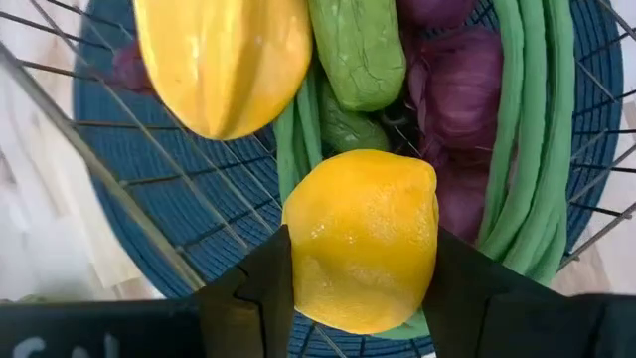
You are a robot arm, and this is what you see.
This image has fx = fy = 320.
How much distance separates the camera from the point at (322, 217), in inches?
About 3.4 inches

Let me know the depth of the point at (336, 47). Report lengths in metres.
About 0.146 metres

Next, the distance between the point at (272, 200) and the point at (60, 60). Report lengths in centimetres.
About 19.9 centimetres

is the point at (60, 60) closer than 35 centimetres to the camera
Yep

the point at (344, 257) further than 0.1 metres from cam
Nope

